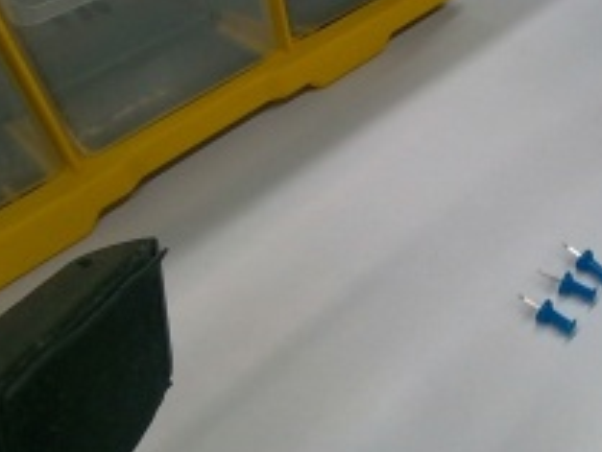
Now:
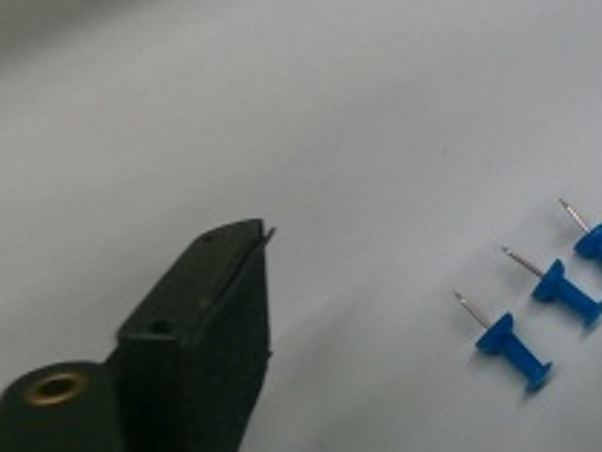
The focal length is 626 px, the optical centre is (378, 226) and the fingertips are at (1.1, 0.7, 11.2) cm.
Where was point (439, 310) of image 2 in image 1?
[512, 306]
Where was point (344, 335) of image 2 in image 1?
[464, 326]
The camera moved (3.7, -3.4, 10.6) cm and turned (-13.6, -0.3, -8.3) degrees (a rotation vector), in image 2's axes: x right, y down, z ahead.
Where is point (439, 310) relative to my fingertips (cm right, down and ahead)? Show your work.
Same point in image 1: (512, 306)
Lens distortion: small
Corrected for the turn = (512, 306) rotated by (13.6, 0.3, 8.3) degrees = (513, 176)
Parallax in y = 176 − 310 = -134 px
Pixels from centre = 176 − 226 = -50 px
Depth = (focal length × move down − pixels from centre × move ahead) ÷ parallax = (626 × (-3.4) − (-50) × 10.6) ÷ (-134) = (-2128.4 − (-530)) ÷ (-134) = -1598.4 ÷ (-134) = 11.9 cm
Right of the camera = (x − centre x) × depth ÷ focal length = (439 − 378) × 11.9 ÷ 626 = 1.2 cm
Down from the camera = (y − centre y) × depth ÷ focal length = (310 − 226) × 11.9 ÷ 626 = 1.6 cm
From the fingertips = (right, down, depth) − fingertips = (1.2, 1.6, 11.9) − (1.1, 0.7, 11.2) = (0.1, 0.9, 0.7) cm
Between the fingers? maybe
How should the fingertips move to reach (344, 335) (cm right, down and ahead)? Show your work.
Same point in image 1: (464, 326)
Lens distortion: small
Corrected for the turn = (464, 326) rotated by (13.6, 0.3, 8.3) degrees = (462, 188)
Parallax in y = 188 − 335 = -147 px
Pixels from centre = 188 − 226 = -38 px
Depth = (focal length × move down − pixels from centre × move ahead) ÷ parallax = (626 × (-3.4) − (-38) × 10.6) ÷ (-147) = (-2128.4 − (-402.8)) ÷ (-147) = -1725.6 ÷ (-147) = 11.7 cm
Right of the camera = (x − centre x) × depth ÷ focal length = (344 − 378) × 11.7 ÷ 626 = -0.6 cm
Down from the camera = (y − centre y) × depth ÷ focal length = (335 − 226) × 11.7 ÷ 626 = 2.0 cm
From the fingertips = (right, down, depth) − fingertips = (-0.6, 2.0, 11.7) − (1.1, 0.7, 11.2) = (-1.7, 1.3, 0.5) cm
Between the fingers? maybe
